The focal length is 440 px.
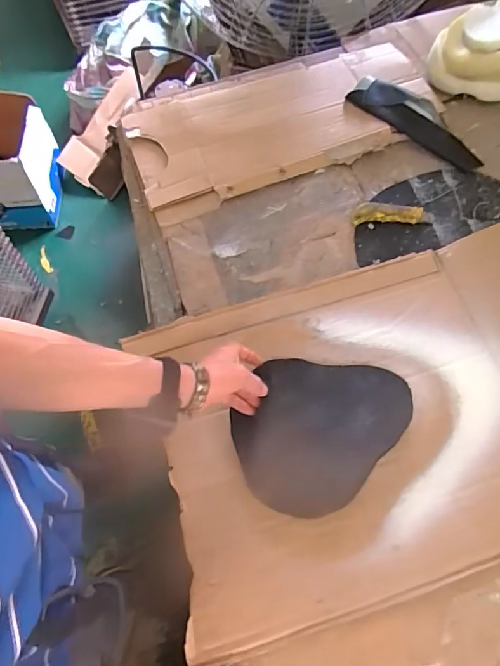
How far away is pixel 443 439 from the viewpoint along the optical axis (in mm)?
669

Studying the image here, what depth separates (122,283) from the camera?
5.398 ft

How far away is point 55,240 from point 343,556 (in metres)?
1.631

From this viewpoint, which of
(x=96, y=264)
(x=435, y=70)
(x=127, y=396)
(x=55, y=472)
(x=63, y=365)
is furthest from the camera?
(x=96, y=264)

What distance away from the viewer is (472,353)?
28.21 inches

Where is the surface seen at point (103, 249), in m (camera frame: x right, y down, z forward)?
(-0.572, -0.325, 1.734)

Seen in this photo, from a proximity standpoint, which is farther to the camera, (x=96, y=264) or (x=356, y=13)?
(x=96, y=264)

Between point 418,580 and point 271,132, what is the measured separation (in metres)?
0.799

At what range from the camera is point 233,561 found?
0.606m

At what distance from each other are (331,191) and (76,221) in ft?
4.381

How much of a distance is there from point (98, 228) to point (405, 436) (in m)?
1.520

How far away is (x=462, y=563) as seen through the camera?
1.961 ft

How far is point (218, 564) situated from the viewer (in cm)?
60.5

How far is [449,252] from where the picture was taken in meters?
0.782

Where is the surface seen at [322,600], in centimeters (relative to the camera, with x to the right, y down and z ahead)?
(9.4, 34.8, 57.8)

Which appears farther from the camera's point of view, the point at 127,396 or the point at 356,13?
the point at 356,13

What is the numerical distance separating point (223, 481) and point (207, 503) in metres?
0.039

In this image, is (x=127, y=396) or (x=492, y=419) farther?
(x=492, y=419)

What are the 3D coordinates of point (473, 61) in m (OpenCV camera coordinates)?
(0.422, -0.513, 0.842)

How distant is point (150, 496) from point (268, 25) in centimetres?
130.6

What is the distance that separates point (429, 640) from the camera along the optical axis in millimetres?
564

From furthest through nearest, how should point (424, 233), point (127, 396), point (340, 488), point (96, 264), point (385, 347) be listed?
point (96, 264), point (424, 233), point (385, 347), point (340, 488), point (127, 396)

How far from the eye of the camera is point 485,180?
0.850m
